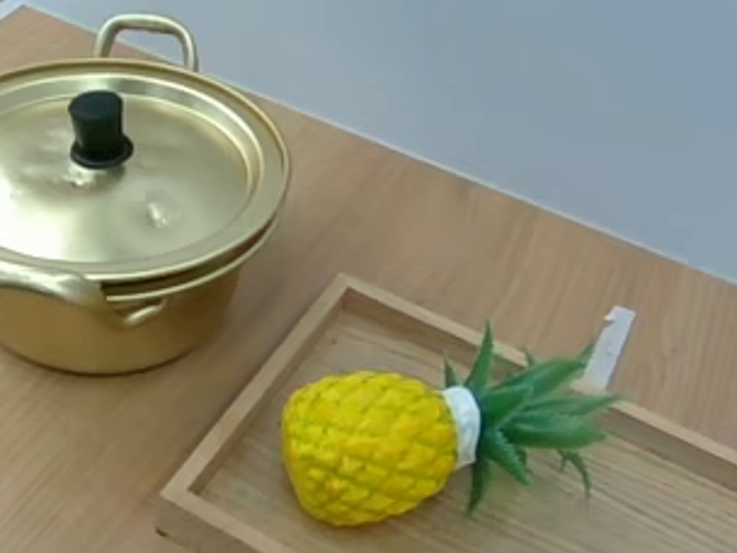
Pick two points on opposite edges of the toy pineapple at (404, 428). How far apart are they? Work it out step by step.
True size ≈ 13.4 cm
Edge pixels: (285, 446), (616, 398)
Size in pixels = √((616 − 285)² + (446 − 398)²) = 334 px
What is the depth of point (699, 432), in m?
0.443
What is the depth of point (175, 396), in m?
0.433
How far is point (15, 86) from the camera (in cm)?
45.9
